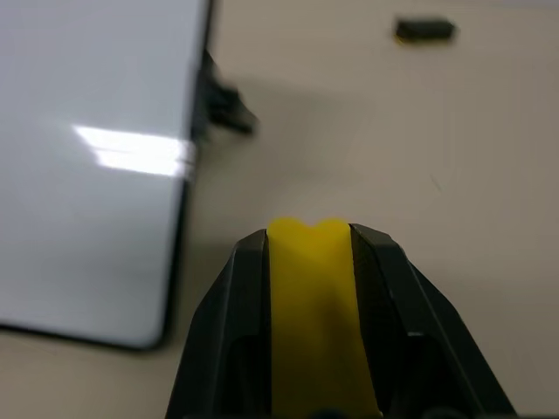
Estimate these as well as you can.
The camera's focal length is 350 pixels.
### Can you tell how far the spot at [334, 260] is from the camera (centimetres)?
9.2 cm.

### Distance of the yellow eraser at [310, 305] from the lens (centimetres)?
Somewhere near 8.7 cm.

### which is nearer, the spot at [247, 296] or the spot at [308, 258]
The spot at [247, 296] is in front.

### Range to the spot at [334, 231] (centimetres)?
It's about 9.5 cm away.

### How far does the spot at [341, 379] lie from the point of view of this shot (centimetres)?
Approximately 8.0 cm.

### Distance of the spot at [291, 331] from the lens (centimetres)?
Somewhere near 8.4 cm.

